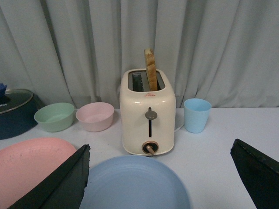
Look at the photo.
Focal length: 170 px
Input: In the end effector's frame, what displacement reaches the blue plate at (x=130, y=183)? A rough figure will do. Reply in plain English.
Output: Should be 3 cm left, 25 cm down and 16 cm forward.
